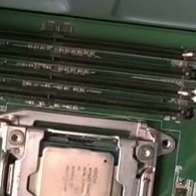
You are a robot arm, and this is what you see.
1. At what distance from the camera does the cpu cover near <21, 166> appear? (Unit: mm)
213 mm
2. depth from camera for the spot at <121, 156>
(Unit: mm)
213 mm
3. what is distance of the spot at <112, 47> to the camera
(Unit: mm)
215 mm
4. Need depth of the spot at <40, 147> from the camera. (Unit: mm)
214 mm
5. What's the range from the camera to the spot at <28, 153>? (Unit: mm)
212 mm
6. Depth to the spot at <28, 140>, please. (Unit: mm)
212 mm
